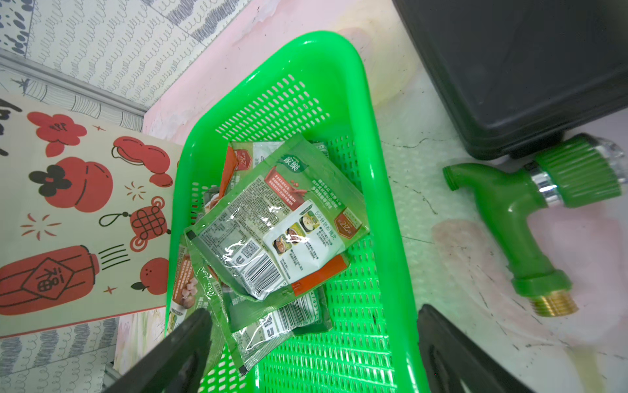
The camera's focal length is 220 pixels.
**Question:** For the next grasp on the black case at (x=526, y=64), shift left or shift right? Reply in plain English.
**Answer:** Compared with the jaws, the black case at (x=526, y=64) is off to the right.

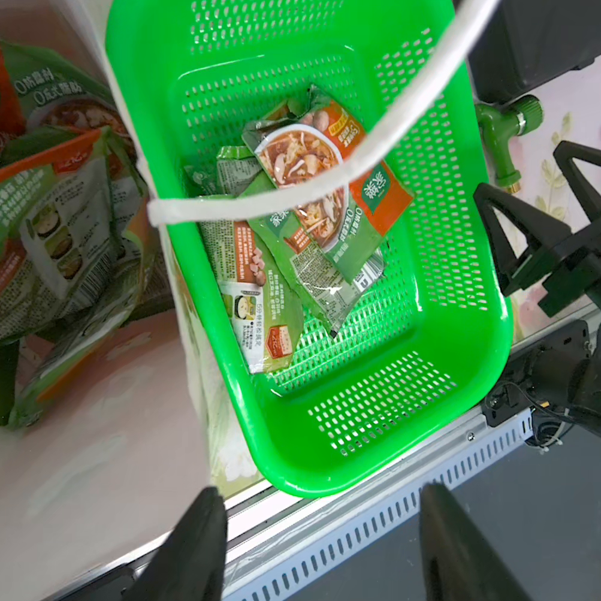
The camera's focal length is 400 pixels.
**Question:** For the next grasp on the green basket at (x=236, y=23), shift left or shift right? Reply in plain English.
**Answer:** Compared with the jaws, the green basket at (x=236, y=23) is off to the left.

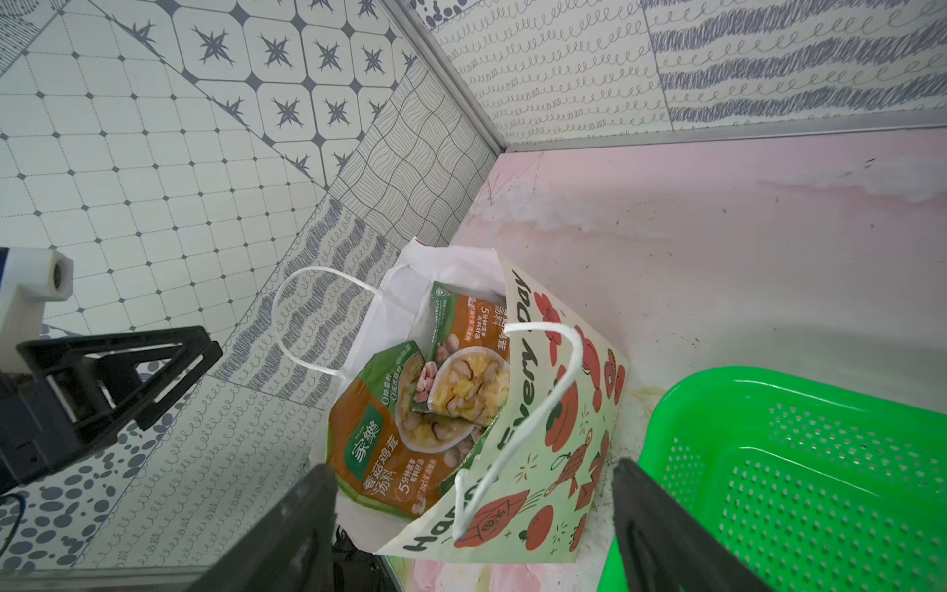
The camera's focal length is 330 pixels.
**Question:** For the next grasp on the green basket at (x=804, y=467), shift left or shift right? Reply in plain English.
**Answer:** Compared with the jaws, the green basket at (x=804, y=467) is off to the right.

